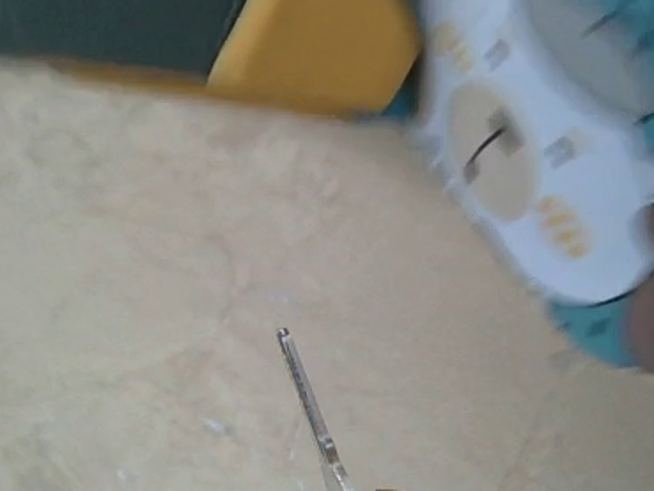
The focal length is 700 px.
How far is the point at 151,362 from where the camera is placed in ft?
0.812

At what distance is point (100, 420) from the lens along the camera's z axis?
0.244 m

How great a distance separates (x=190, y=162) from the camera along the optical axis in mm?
288

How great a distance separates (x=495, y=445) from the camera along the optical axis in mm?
189

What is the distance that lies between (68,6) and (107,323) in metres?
0.182

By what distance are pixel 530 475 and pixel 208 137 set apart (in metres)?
0.184

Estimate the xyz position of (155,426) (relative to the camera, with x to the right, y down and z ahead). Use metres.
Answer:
(-0.058, 0.061, 0.234)

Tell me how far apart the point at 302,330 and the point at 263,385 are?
0.022 meters

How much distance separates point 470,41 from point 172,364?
0.165m

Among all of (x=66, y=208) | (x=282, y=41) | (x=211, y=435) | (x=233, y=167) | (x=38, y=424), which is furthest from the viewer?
(x=66, y=208)

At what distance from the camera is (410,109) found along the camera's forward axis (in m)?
0.145

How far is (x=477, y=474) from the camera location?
187 millimetres

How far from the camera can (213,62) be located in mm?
108

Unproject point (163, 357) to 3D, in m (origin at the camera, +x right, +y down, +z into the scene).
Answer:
(-0.057, 0.039, 0.246)

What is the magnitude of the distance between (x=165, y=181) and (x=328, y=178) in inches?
2.89

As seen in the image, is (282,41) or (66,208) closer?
(282,41)

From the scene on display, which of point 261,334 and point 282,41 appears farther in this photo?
point 261,334

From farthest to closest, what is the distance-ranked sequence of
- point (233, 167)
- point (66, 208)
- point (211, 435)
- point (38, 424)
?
point (66, 208)
point (233, 167)
point (38, 424)
point (211, 435)

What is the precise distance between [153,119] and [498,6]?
8.84 inches

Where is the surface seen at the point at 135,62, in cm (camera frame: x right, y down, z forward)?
(-2.8, -2.6, 10.4)

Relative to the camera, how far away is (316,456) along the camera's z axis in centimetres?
20.7

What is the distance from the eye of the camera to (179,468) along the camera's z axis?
0.223 m

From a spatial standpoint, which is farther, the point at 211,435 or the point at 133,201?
the point at 133,201
